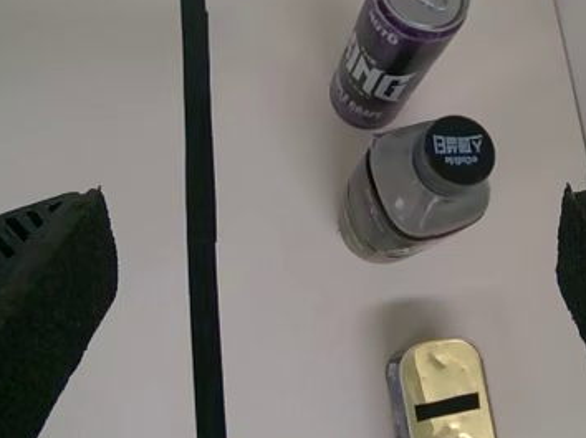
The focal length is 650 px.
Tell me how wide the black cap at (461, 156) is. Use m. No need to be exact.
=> Around 0.04 meters.
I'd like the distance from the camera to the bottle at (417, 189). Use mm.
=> Around 344 millimeters.
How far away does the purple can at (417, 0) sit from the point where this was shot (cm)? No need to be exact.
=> Around 37 centimeters.
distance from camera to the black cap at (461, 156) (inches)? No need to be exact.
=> Around 13 inches.
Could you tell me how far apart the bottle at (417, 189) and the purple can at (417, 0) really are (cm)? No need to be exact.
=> Around 11 centimeters.
